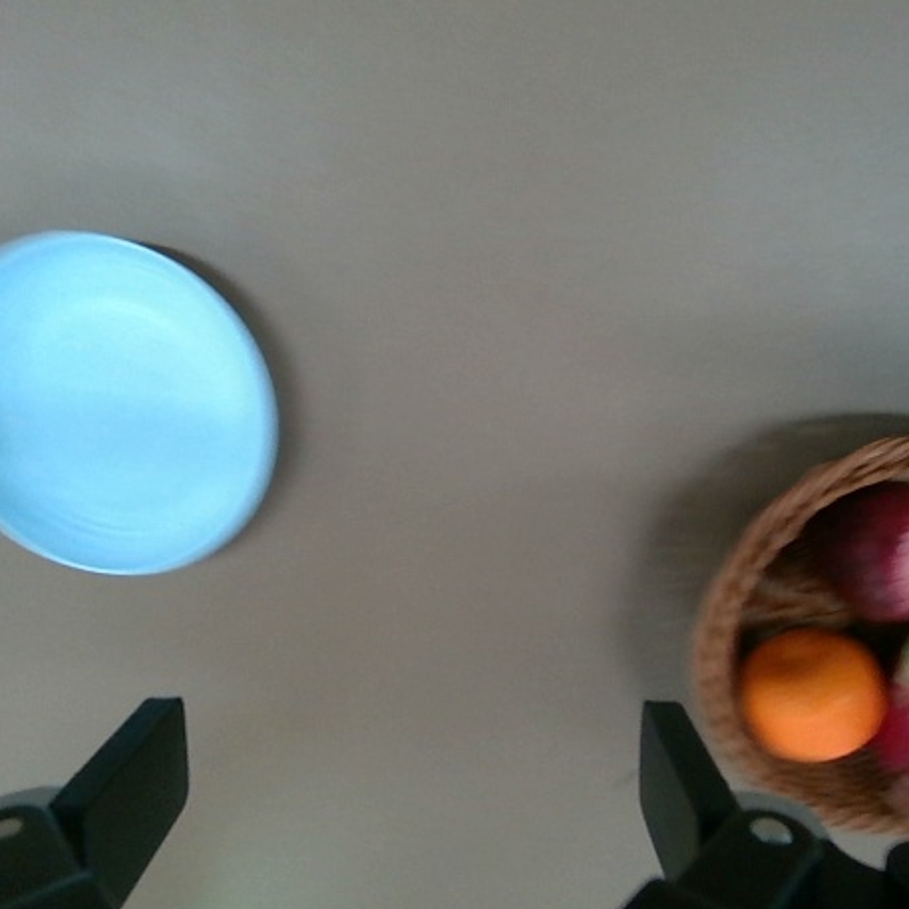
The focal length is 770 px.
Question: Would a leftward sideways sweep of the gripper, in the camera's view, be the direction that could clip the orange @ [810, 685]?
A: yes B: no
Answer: B

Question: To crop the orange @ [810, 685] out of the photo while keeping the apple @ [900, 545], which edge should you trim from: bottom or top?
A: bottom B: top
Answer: A

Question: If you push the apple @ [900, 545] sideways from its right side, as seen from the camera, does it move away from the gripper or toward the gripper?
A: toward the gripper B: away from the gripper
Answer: A

